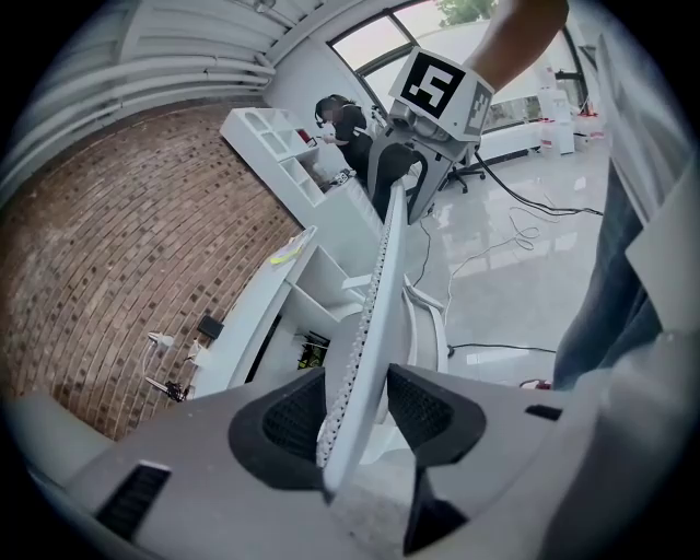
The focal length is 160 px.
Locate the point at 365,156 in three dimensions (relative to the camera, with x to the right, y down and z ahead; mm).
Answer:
(120, -1122, 1267)

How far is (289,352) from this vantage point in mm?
1094

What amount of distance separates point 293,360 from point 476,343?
1181mm

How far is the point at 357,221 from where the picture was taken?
4.741ft

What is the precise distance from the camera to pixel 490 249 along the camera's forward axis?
3.156 ft

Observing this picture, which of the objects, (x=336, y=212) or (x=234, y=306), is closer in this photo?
(x=234, y=306)

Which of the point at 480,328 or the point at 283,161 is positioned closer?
the point at 480,328

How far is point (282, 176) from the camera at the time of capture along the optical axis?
1.230 m

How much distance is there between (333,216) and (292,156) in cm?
72.1

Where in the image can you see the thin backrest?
[377,296]

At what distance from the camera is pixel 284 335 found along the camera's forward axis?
3.603 feet

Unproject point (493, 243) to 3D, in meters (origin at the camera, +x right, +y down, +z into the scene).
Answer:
(1.033, -0.280, 0.969)

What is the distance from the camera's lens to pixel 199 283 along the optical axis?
2.663 feet

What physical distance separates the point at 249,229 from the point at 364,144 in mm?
1205

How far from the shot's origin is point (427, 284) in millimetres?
1125

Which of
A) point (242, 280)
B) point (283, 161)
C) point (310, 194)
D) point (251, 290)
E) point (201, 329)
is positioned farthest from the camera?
point (310, 194)

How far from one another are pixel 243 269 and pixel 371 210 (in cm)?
129.3

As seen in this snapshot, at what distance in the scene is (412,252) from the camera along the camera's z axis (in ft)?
4.733
